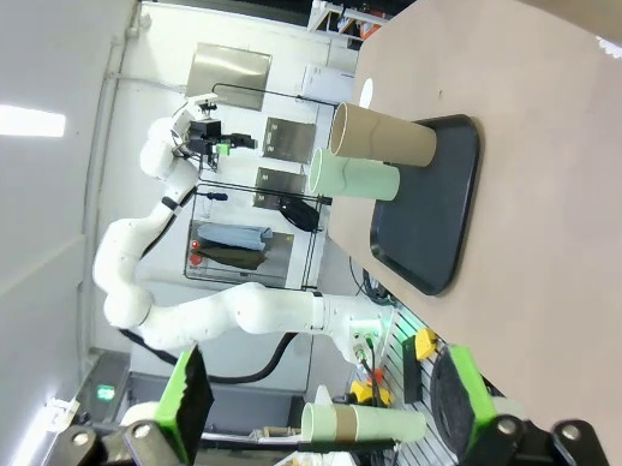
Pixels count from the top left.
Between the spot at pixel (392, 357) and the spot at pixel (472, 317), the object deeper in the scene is the spot at pixel (392, 357).
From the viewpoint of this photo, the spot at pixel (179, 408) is four inches away.
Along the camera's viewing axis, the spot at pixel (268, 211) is one hundred seventy-five inches out.
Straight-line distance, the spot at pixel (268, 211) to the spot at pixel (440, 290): one hundred fifty-four inches.
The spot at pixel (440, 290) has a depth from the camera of twenty-three inches.
